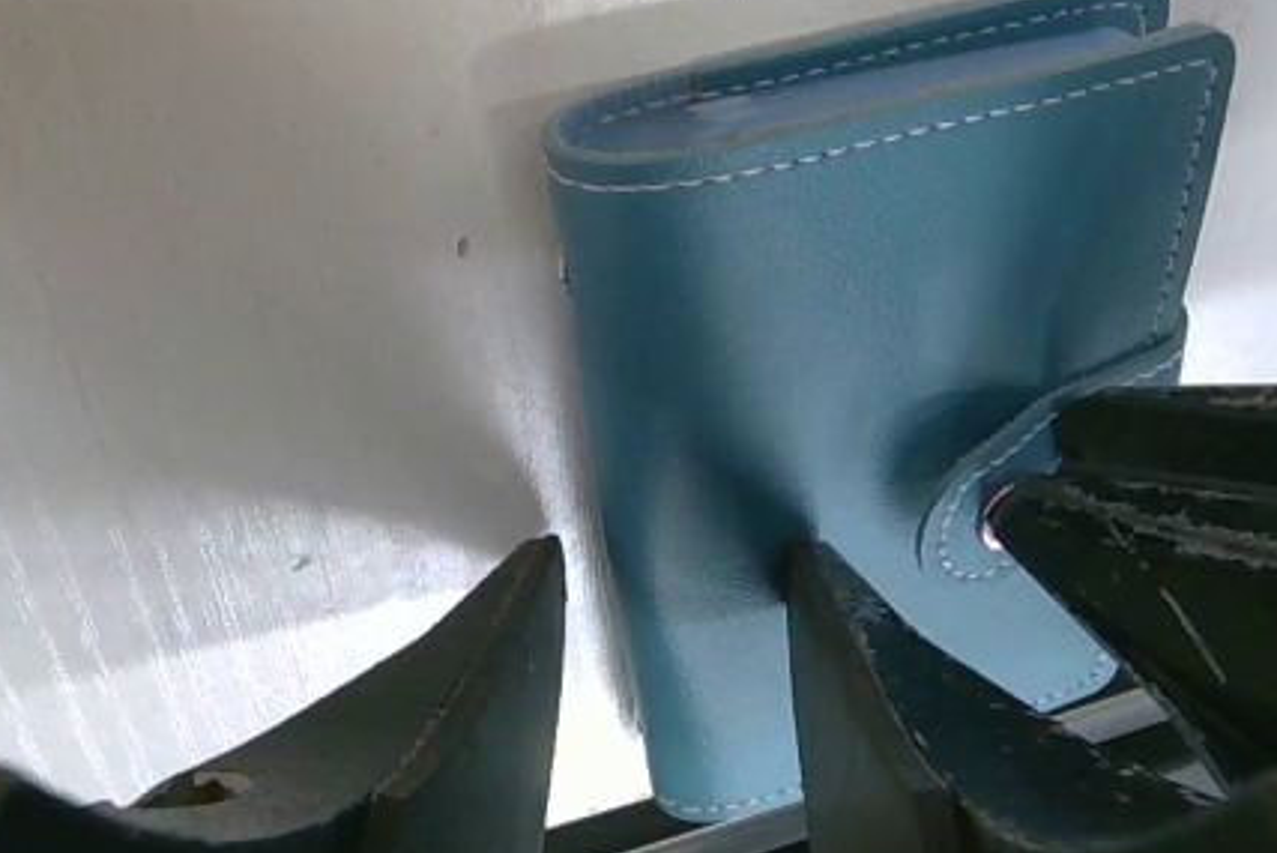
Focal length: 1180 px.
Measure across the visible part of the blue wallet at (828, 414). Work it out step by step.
Actual size ~ 7.7 cm
Endpoints: (593, 459), (1184, 347)
Size in the image = sqrt((1184 - 593)**2 + (459 - 347)**2) = 602 px
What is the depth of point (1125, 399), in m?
0.142
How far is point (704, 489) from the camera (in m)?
0.140
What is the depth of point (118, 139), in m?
0.111
